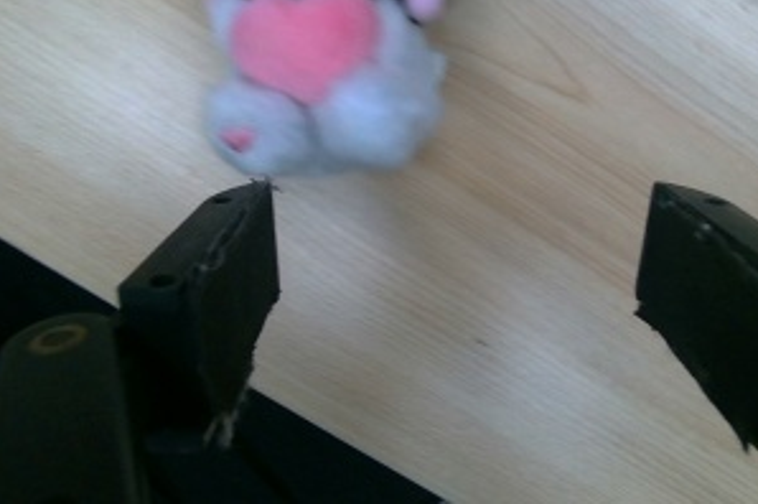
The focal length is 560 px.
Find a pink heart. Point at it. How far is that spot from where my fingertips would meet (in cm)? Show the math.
Where the fingertips would meet: at (457, 230), depth ~ 11.2 cm
Pink heart: at (303, 36), depth ~ 11.1 cm
Ahead = object depth - fingertip depth = 11.1 - 11.2 = -0.1 cm
Right of the fingertips ~ -3.1 cm
Down from the fingertips ~ -3.9 cm
Distance = sqrt(ahead**2 + right**2 + down**2) = sqrt((-0.1)**2 + (-3.1)**2 + (-3.9)**2) = 5.0 cm
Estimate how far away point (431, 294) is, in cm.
17.3
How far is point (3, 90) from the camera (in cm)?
16.8
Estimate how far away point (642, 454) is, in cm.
18.0
